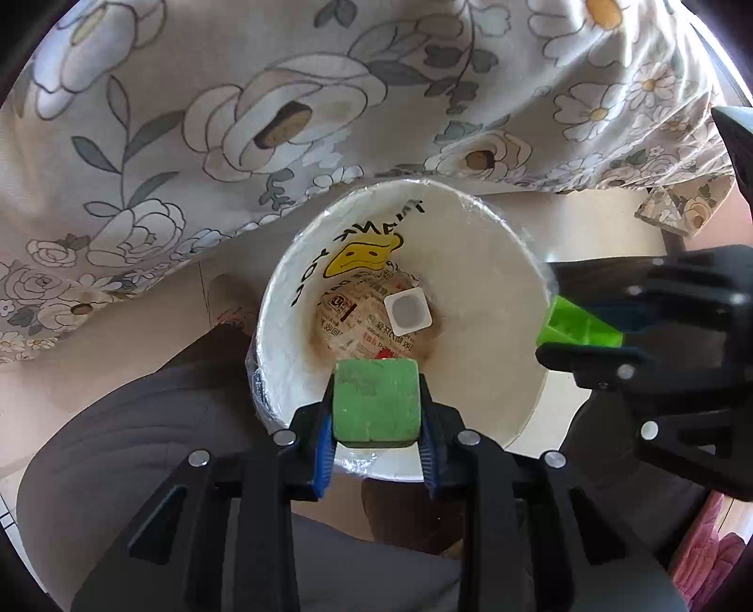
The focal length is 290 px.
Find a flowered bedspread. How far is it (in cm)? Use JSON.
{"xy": [179, 151], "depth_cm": 7.9}
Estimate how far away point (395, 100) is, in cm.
10.4
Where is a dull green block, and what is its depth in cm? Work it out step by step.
Location: (375, 396)
Endpoints: (332, 402), (420, 402)
Size in the image = 420 - 332 = 88 px
True size ~ 3.0 cm
Depth = focal length * true size / size in the image = 290 * 3.0 / 88 = 9.9 cm
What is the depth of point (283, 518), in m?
0.049
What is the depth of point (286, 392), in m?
0.220
